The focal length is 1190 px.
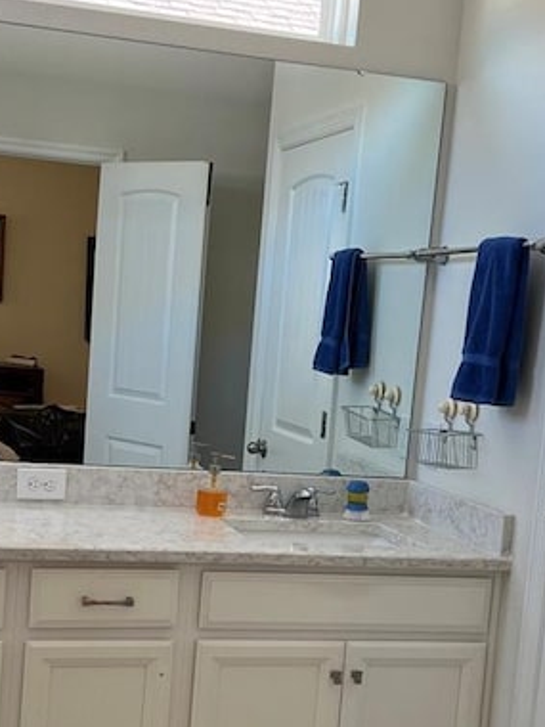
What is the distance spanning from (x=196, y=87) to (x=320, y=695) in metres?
1.55

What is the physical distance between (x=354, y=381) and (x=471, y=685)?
2.90ft

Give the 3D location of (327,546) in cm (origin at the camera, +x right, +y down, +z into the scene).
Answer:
(13, 44, 286)

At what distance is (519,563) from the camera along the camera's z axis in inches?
110

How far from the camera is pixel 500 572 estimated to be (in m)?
2.84

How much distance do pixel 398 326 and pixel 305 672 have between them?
3.35ft

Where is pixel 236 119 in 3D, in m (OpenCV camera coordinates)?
(-0.10, -0.63, 3.12)

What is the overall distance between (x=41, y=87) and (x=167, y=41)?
0.35 metres

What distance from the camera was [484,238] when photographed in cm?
305

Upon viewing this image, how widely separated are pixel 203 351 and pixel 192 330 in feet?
0.21

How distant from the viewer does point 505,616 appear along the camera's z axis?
2.84 meters

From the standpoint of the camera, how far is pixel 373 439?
3.29 metres

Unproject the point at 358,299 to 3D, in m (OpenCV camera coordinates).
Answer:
(0.23, -0.17, 3.25)

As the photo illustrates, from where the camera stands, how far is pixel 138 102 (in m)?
3.04

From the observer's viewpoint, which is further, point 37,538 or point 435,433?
point 435,433

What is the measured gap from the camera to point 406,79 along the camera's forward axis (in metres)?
3.23

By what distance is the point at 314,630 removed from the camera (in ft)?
8.94

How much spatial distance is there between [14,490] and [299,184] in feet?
3.61

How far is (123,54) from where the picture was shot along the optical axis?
3022 millimetres

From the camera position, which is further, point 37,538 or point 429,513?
point 429,513
